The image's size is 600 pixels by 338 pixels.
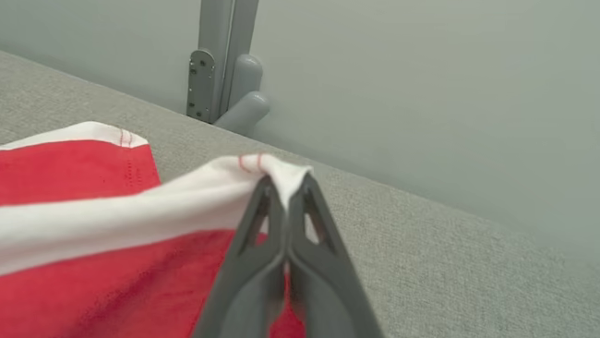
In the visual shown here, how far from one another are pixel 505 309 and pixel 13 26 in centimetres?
62.6

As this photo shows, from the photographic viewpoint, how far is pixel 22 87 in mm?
316

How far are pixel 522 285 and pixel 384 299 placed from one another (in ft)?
0.366

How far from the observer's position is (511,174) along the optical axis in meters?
0.539

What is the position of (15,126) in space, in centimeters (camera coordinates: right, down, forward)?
(-18.6, -2.8, 28.3)

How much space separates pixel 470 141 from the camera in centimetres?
52.5

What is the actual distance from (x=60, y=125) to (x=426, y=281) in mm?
261

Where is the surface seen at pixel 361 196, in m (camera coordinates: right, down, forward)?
(0.044, 0.020, 0.339)

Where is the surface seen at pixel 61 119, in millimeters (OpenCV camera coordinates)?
(-165, -34, 302)

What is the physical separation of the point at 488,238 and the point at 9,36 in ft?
1.996

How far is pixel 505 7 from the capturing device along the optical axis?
1.398 feet

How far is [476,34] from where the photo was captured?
445mm

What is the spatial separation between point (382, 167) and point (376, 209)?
0.791ft

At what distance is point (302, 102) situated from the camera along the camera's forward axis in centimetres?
54.0

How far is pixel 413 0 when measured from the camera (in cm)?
43.9

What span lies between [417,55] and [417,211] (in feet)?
0.646

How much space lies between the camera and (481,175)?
54.3 centimetres

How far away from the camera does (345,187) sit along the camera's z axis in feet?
1.127
